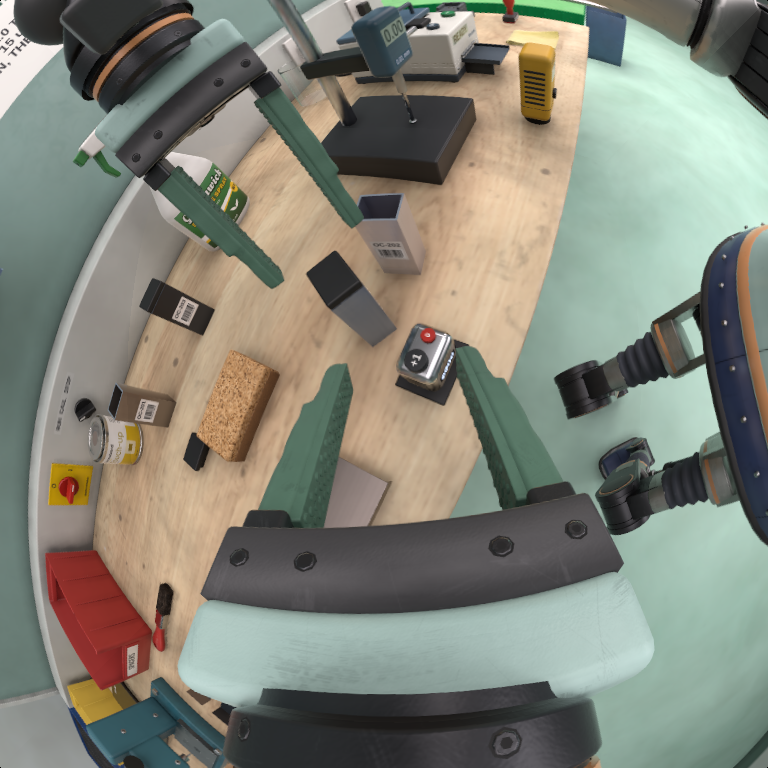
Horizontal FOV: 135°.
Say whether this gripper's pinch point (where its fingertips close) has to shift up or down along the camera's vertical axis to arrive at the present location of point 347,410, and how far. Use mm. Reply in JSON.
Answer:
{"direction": "down", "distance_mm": 20}

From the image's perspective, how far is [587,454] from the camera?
944 mm

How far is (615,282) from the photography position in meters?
1.006

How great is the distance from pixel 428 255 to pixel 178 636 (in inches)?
25.11

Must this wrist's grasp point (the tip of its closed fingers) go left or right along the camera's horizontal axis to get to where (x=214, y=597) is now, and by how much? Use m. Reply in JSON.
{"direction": "left", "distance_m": 0.043}

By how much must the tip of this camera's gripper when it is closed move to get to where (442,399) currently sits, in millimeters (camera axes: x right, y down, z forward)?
(41, 21, 113)

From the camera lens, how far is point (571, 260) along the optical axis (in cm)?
107.6

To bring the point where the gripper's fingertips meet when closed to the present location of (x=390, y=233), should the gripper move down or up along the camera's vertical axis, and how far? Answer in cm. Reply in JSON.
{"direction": "up", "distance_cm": 11.7}

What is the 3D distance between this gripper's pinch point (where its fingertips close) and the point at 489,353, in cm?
14.1

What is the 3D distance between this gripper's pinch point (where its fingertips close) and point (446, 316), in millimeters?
150

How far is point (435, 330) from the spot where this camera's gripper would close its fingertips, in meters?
0.094

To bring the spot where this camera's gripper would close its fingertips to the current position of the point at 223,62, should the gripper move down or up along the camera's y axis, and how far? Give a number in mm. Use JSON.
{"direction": "up", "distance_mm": 137}

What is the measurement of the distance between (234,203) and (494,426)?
476mm

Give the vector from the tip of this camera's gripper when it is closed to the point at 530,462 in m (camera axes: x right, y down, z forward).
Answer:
(0.030, 0.029, -0.086)

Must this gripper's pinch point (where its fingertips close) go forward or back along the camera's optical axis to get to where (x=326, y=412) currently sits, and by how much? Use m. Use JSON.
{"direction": "back", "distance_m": 0.042}

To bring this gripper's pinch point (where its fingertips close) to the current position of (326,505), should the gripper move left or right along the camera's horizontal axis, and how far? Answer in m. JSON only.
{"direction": "left", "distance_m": 0.029}

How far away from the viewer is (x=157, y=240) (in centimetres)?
41.1

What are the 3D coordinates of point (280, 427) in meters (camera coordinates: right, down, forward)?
(-0.109, 0.046, 0.330)

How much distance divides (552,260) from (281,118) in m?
1.259

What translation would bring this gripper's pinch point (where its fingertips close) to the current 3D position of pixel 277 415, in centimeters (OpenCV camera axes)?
(-12.3, 4.1, 16.6)
